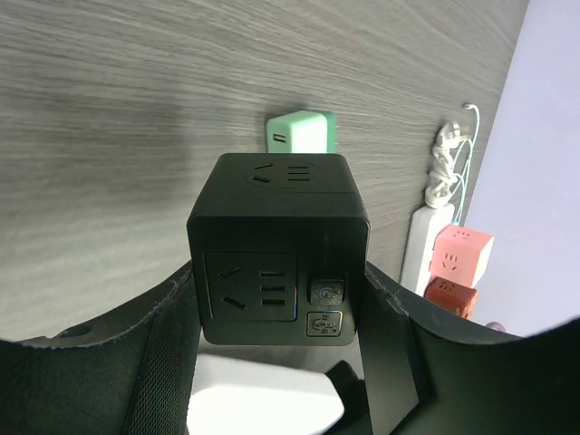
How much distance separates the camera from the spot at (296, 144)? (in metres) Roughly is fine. Estimated at 0.23 metres.
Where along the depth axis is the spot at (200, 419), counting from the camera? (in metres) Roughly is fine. Depth: 0.21 metres.
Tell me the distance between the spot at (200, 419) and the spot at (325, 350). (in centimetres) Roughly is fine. Approximately 21 centimetres.
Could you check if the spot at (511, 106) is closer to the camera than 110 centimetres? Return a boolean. true
